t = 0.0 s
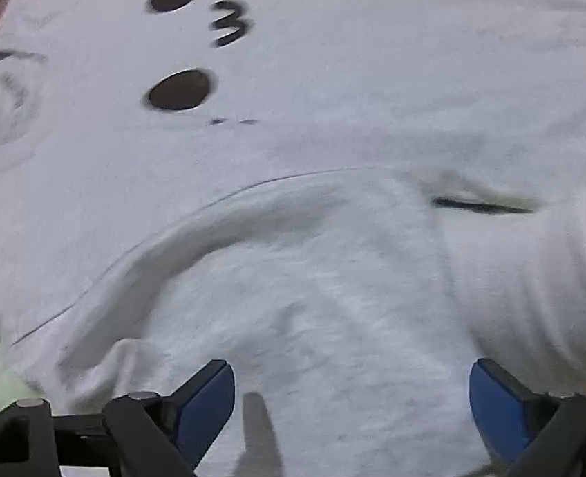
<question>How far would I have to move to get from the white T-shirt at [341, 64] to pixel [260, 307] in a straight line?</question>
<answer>187 mm</answer>
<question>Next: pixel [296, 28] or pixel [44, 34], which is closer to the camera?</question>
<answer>pixel [296, 28]</answer>
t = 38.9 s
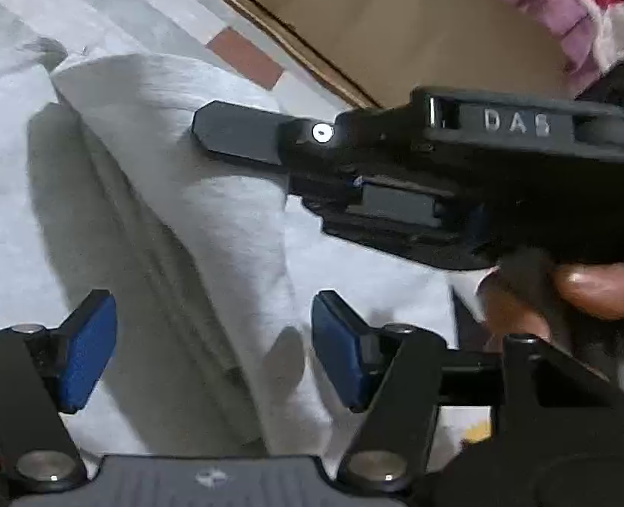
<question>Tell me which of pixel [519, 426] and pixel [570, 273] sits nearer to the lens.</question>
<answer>pixel [519, 426]</answer>
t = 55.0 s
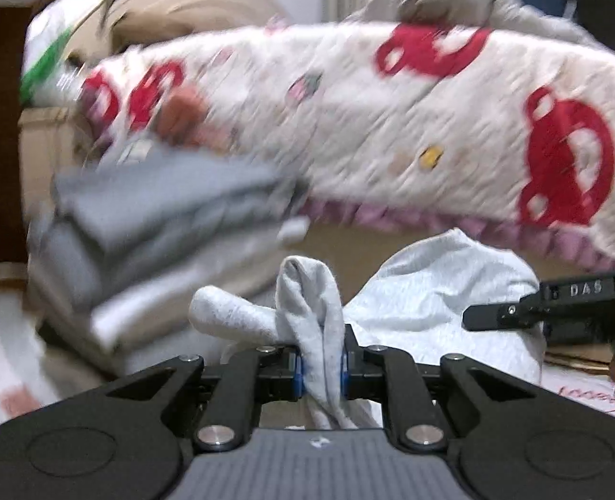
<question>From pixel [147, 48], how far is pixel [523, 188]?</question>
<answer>1090 mm</answer>
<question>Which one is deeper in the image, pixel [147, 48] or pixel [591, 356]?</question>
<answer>pixel [147, 48]</answer>
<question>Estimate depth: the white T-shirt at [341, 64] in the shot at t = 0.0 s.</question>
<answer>318 mm</answer>
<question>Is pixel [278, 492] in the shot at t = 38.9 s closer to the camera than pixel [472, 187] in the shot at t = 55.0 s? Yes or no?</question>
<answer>yes</answer>
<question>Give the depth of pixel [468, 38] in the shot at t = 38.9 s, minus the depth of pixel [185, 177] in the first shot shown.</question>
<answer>265 mm</answer>
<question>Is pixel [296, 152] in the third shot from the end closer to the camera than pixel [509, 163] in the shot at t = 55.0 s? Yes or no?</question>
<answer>yes</answer>
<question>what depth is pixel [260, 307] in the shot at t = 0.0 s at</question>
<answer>201 mm</answer>
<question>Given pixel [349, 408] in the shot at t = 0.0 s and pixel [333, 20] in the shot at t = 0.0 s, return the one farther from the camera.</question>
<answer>pixel [333, 20] in the shot at t = 0.0 s</answer>
